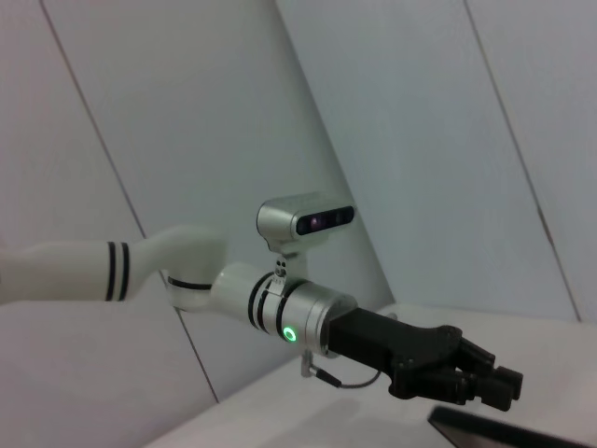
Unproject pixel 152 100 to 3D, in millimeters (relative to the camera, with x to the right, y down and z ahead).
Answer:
(-256, -210, 953)

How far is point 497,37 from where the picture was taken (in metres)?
0.686

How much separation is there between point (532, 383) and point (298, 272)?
292 millimetres

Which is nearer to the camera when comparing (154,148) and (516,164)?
(516,164)

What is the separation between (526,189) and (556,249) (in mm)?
87

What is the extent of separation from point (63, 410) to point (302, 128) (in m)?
0.622

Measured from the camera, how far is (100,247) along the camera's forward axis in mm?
593

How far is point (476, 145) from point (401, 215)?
0.220 metres

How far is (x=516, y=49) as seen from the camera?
2.208 feet

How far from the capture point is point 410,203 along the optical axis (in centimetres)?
92.9

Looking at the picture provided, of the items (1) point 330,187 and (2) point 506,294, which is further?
(1) point 330,187

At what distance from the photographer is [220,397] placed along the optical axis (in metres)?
0.943

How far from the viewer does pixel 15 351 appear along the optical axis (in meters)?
0.852

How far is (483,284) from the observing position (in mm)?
865

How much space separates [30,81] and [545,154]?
0.750 metres

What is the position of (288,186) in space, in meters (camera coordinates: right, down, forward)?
(-0.030, -0.074, 1.053)

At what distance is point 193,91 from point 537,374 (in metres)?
0.693

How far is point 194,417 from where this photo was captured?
2.926 feet

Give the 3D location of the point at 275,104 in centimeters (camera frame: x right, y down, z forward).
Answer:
(-5.4, -22.4, 104.2)

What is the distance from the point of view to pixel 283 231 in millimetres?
561
